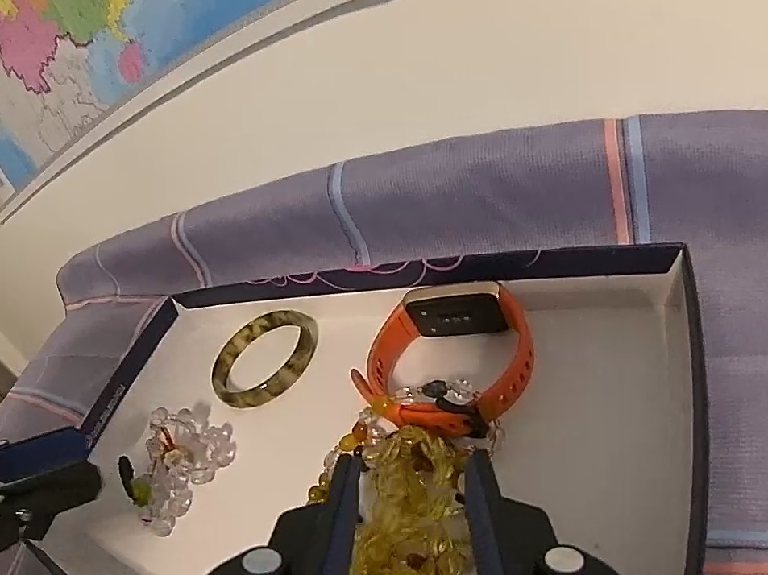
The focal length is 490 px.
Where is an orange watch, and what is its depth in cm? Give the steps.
Position in the image: (479, 308)
Edge pixels: (407, 424), (502, 286)
Apparent size = √((502 - 407)² + (424 - 286)²) = 168 px
Real size ≈ 6.6 cm
Depth = focal length × real size / apparent size = 490 × 6.6 / 168 = 19.2 cm
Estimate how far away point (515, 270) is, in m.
0.197
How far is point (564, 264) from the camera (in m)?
0.187
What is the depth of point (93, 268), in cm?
47.5
